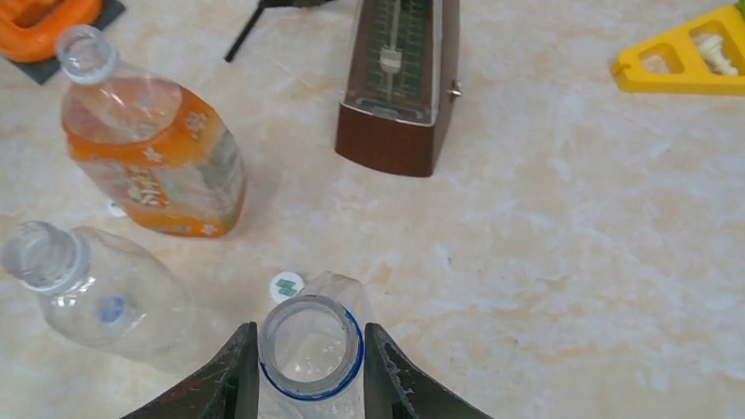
1. What's the minimum gripper opening that fits around the squat orange bottle?
A: 11.2 centimeters
B: 16.8 centimeters
B
2. I want the one farther from the camera, the squat orange bottle or the white cap at pixel (279,286).
A: the squat orange bottle
B: the white cap
B
